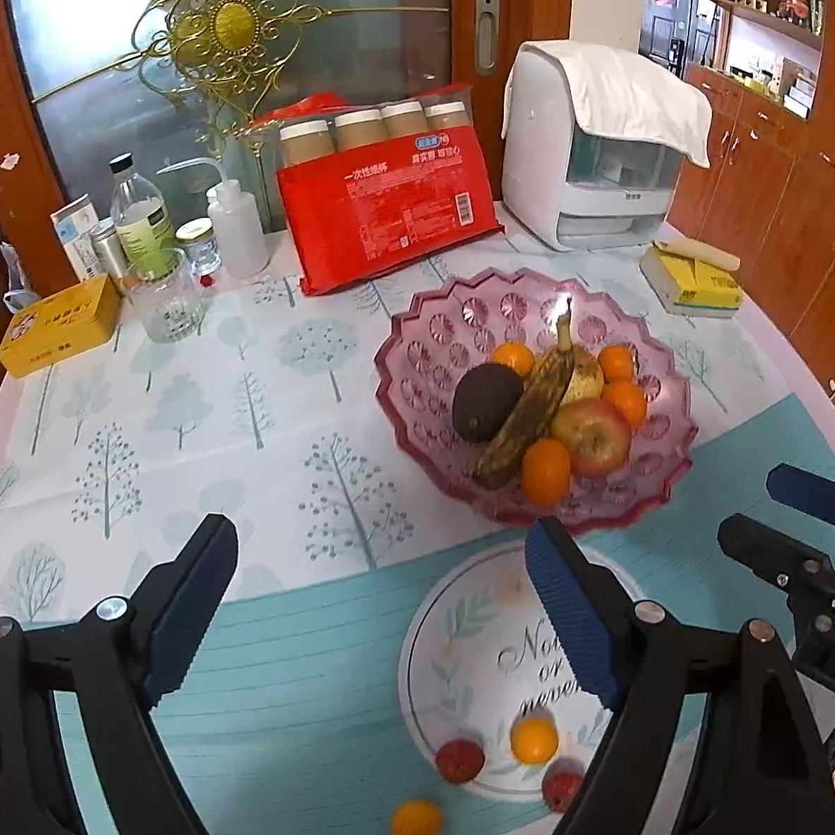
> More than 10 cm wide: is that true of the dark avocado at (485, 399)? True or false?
False.
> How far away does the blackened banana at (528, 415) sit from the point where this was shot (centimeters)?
31.8 cm.
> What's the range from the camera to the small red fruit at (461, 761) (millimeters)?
200 mm.
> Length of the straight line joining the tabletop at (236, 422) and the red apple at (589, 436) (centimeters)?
30.9 cm.
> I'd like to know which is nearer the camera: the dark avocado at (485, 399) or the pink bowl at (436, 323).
The dark avocado.
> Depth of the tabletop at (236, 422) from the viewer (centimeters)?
40.0 cm.
